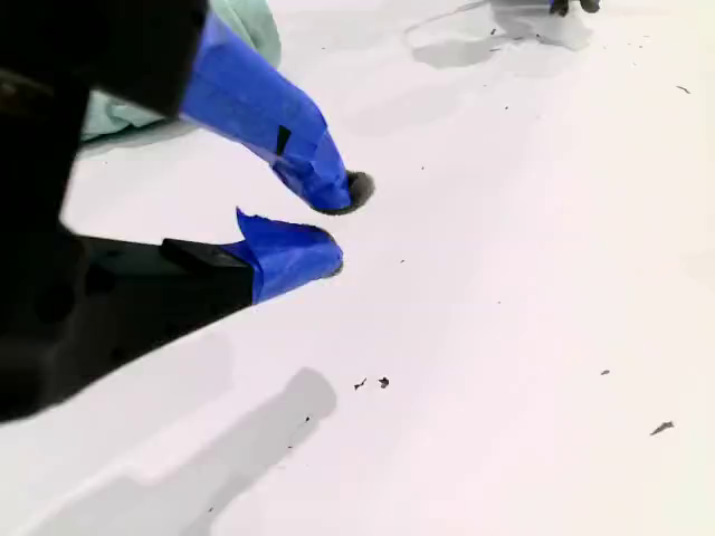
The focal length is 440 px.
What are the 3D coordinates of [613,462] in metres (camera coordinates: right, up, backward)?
(0.048, -0.036, -0.083)

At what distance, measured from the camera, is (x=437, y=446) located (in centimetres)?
8.9

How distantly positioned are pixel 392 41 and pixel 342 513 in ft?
0.801

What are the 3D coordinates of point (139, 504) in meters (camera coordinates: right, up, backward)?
(-0.044, -0.046, -0.086)

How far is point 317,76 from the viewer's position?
0.733ft

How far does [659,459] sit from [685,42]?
214mm

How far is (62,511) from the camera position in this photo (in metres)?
0.087

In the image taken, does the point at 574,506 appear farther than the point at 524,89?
No

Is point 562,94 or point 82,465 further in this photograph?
point 562,94

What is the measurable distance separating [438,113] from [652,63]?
10.5 centimetres

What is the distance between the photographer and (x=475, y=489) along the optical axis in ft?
0.271

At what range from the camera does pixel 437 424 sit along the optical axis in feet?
0.301

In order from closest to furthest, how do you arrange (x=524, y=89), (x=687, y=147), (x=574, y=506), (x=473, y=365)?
(x=574, y=506)
(x=473, y=365)
(x=687, y=147)
(x=524, y=89)

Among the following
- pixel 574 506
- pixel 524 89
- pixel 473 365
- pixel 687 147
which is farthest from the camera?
pixel 524 89

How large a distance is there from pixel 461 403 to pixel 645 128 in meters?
0.135

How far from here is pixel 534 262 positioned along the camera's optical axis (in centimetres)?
12.0

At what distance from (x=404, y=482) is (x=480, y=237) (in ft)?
0.240

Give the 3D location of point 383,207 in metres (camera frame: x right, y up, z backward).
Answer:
(0.007, 0.022, -0.143)

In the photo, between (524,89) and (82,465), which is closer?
(82,465)

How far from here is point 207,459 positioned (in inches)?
3.60

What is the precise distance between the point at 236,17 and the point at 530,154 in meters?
0.134

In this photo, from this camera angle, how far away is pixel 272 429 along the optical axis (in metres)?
0.094

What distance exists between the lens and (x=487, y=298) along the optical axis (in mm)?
113
